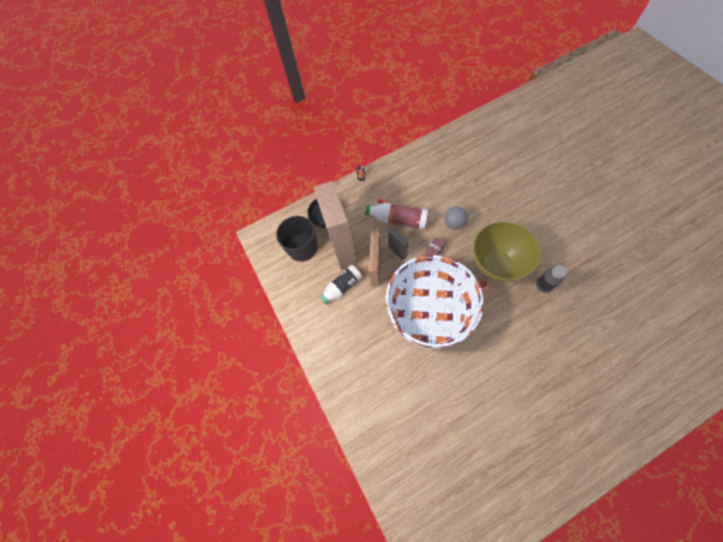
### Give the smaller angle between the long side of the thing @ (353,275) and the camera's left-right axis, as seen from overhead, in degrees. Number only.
42

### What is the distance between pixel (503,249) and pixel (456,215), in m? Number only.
0.16

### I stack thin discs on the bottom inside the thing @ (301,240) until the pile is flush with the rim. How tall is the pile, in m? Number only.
0.09

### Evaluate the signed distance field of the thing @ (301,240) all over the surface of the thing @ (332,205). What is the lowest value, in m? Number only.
0.03

